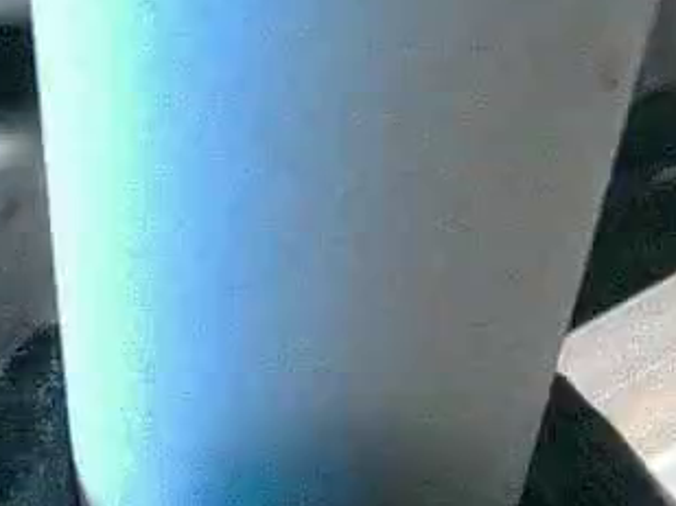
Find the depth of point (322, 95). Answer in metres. 0.06
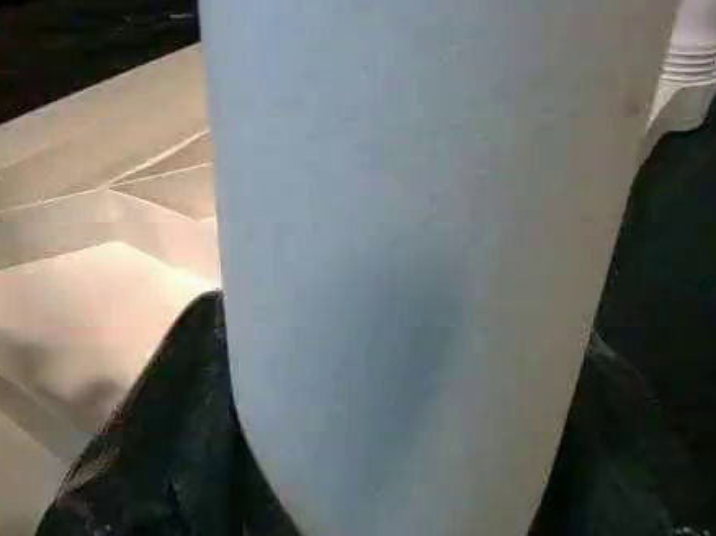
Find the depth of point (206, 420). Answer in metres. 0.07
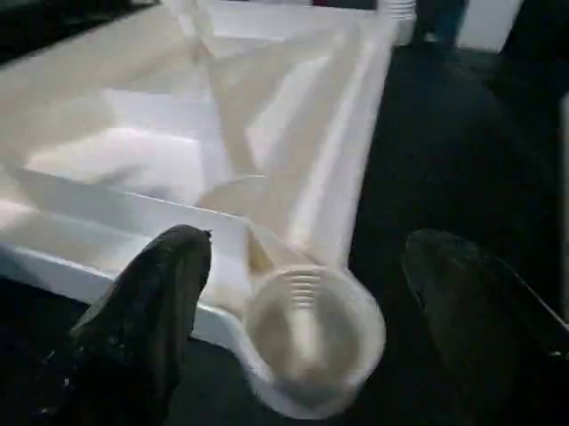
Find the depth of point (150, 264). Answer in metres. 0.07
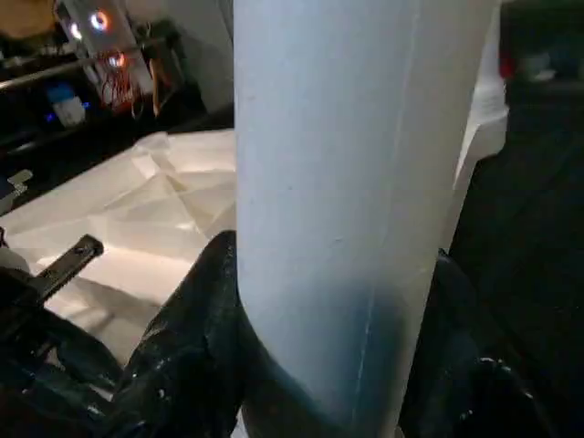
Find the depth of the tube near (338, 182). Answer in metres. 0.05
